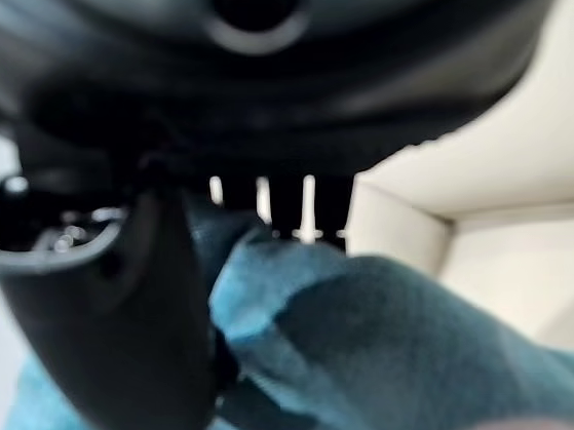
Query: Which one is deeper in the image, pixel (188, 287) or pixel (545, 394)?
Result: My answer is pixel (545, 394).
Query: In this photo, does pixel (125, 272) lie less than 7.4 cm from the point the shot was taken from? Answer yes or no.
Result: Yes.
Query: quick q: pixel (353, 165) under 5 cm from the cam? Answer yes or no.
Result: No.
